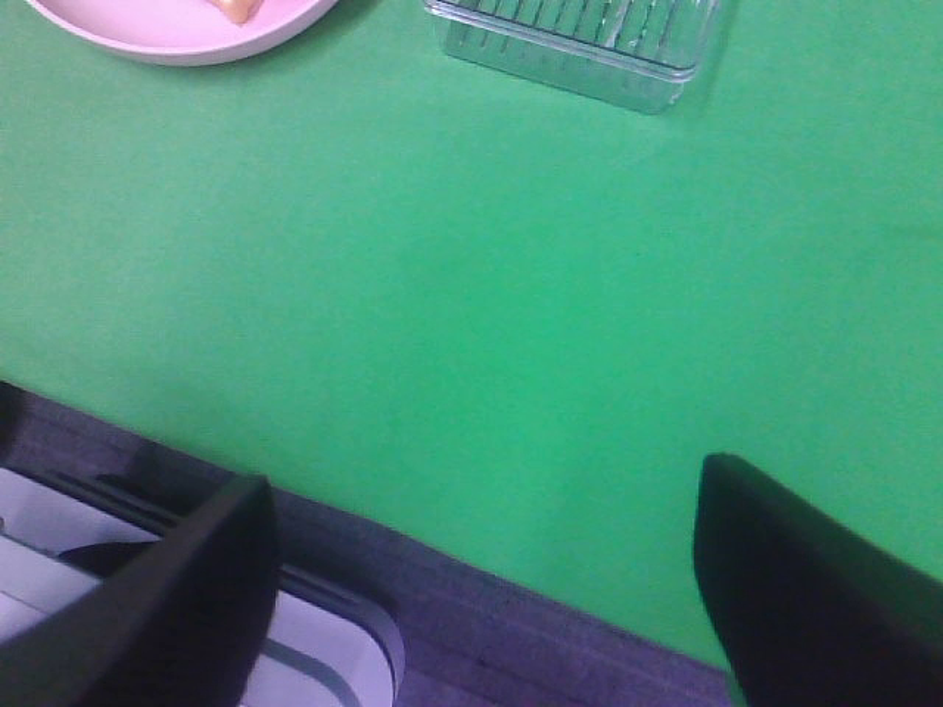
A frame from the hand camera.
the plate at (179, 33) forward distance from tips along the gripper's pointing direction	30.6 centimetres
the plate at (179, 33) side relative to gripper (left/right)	Left
